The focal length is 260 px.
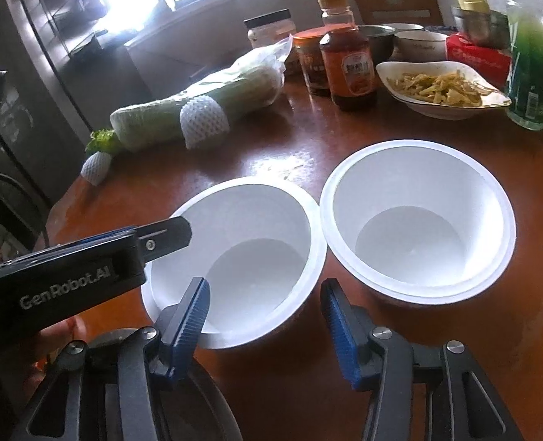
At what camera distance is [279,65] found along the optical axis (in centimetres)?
30.3

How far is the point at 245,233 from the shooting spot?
18.5 centimetres

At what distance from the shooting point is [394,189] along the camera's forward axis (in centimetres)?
16.1

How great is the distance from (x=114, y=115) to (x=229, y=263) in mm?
358

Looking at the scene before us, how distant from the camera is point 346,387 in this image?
114 millimetres

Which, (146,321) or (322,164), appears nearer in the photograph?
(146,321)

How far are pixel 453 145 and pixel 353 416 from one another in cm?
24.8

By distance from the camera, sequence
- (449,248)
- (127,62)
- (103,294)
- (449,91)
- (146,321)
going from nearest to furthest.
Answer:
(103,294) → (449,248) → (146,321) → (449,91) → (127,62)

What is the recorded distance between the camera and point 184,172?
1.001ft

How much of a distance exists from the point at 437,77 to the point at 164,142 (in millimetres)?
432

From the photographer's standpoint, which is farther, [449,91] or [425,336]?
[449,91]

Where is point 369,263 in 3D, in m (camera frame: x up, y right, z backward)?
(-0.027, 0.062, -0.154)

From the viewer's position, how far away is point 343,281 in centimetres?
15.7

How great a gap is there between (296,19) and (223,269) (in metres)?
1.302

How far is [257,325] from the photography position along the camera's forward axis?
0.324 feet

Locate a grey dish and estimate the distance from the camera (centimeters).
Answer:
(197, 431), 10.9 centimeters

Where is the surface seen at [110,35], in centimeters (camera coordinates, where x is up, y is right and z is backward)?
(73.7, -64.0, -66.9)

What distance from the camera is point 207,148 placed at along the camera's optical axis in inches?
12.45
